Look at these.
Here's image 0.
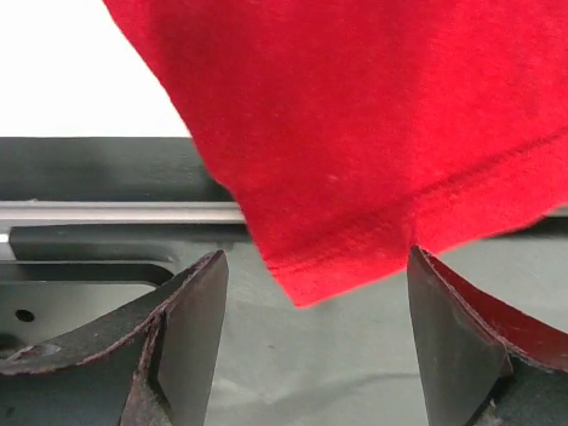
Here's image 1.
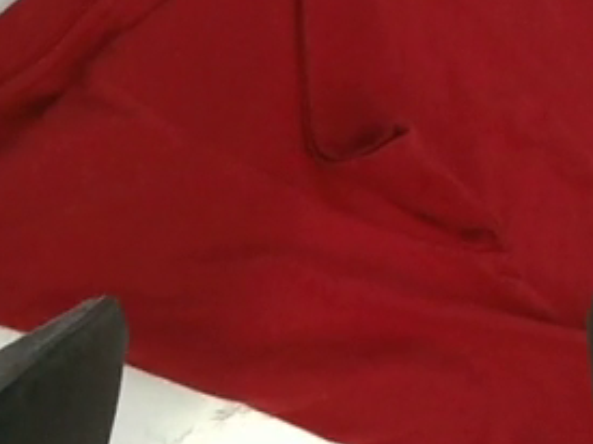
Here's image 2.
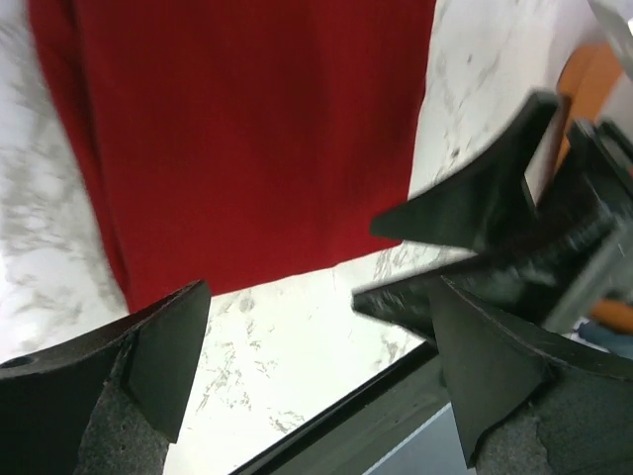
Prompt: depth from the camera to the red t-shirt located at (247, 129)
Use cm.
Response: about 23.7 centimeters

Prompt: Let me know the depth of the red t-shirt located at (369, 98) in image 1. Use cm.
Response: about 39.0 centimeters

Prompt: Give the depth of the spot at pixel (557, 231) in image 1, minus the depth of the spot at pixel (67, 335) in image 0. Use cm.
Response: 37.3 centimeters

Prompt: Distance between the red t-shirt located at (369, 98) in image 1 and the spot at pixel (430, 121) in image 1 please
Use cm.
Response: about 3.9 centimeters

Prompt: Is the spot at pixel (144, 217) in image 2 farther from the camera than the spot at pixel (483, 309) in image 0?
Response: yes

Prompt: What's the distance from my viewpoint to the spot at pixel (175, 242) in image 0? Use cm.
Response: about 15.7 centimeters

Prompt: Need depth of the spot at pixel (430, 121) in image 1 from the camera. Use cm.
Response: about 41.2 centimeters

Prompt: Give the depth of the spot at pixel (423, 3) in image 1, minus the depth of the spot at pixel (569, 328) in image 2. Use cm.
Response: 25.9 centimeters

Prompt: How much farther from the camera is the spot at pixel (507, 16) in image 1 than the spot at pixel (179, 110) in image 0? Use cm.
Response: 31.2 centimeters

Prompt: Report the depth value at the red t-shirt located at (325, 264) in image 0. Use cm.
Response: about 15.5 centimeters

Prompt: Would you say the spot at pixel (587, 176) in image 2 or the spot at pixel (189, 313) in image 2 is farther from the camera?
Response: the spot at pixel (587, 176) in image 2

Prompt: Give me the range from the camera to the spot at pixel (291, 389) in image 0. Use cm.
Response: about 19.7 centimeters

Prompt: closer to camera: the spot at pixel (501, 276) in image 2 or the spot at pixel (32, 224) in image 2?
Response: the spot at pixel (501, 276) in image 2

